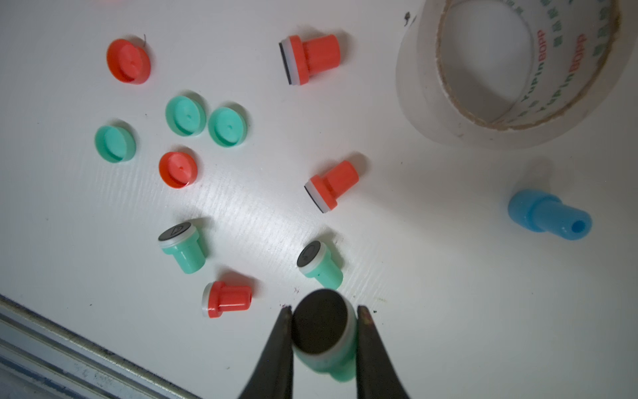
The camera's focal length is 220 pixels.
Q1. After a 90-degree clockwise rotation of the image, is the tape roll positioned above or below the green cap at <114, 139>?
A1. below

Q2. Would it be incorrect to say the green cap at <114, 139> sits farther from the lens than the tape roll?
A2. no

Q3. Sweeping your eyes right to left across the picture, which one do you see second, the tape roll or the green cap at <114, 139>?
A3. the green cap

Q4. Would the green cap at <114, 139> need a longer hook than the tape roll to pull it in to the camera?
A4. yes

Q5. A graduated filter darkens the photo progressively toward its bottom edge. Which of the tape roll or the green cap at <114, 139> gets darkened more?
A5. the green cap

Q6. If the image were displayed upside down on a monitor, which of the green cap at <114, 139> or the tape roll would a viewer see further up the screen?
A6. the green cap

